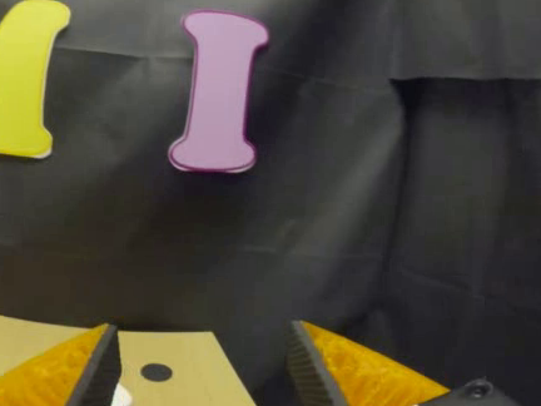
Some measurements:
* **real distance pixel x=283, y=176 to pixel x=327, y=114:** 17.7 centimeters
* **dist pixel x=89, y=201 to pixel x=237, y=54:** 41.6 centimeters
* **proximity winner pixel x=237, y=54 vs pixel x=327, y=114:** pixel x=237, y=54
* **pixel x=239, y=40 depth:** 72.3 centimeters
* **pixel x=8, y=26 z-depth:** 57.4 centimeters
